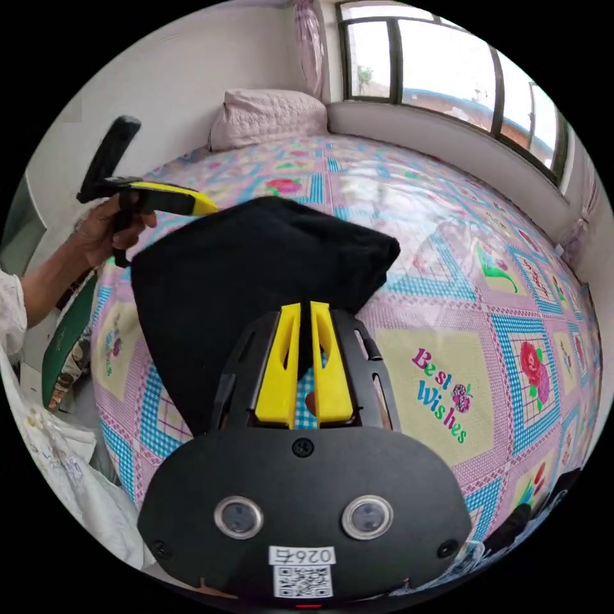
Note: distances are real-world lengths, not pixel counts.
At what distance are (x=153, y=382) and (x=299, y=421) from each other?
8.63 inches

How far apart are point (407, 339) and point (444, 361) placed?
0.215ft

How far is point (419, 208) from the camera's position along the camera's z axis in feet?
1.38

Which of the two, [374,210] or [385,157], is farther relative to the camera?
[385,157]

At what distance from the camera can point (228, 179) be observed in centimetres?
62.2

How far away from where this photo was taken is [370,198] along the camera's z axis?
0.44 m

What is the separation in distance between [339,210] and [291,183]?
243 millimetres

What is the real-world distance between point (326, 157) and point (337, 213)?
0.61m

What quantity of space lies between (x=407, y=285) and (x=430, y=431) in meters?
0.22

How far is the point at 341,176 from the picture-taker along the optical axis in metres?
0.54

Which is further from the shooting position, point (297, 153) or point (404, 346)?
point (297, 153)

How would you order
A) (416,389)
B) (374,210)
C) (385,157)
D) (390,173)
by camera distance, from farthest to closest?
(385,157) > (390,173) > (374,210) > (416,389)

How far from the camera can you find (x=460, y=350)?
0.682 ft

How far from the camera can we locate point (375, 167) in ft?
2.02

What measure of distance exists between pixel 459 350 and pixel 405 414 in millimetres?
134

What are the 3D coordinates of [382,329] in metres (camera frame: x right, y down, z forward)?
(0.106, 0.023, 0.237)

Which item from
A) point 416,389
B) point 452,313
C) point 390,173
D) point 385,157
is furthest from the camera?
point 385,157

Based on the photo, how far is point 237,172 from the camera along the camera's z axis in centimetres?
66.8

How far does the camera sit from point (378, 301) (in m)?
0.26

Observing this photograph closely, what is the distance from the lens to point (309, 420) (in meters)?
0.18

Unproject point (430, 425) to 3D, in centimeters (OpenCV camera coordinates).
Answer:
(15.4, 13.8, 16.4)

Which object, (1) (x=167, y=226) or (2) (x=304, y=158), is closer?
(1) (x=167, y=226)

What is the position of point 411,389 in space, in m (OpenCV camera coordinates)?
(0.132, 0.095, 0.191)
